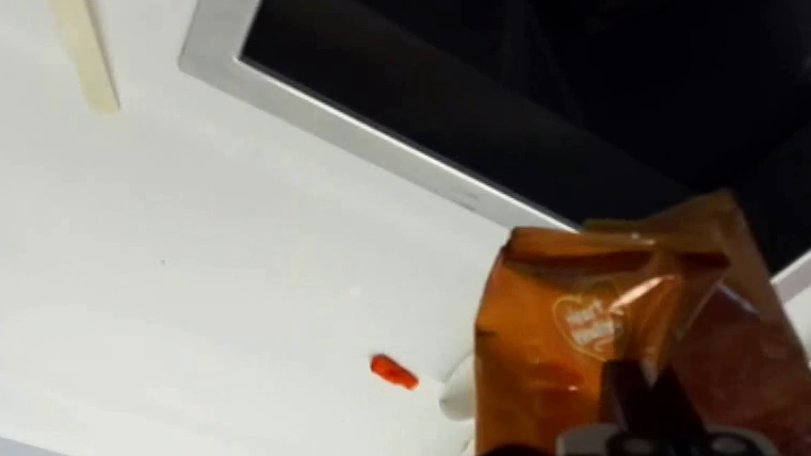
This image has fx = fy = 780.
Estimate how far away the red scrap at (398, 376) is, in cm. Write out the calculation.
Real size ≈ 3.1 cm
Edges: (371, 357), (414, 388)
Size in the image = √((414 − 371)² + (388 − 357)²) = 53 px
Distance from the camera = focal length × real size ÷ size in the image = 780 × 3.1 ÷ 53 = 45.6 cm
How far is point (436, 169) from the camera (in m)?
0.33
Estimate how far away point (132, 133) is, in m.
0.32
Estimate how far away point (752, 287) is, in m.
0.17
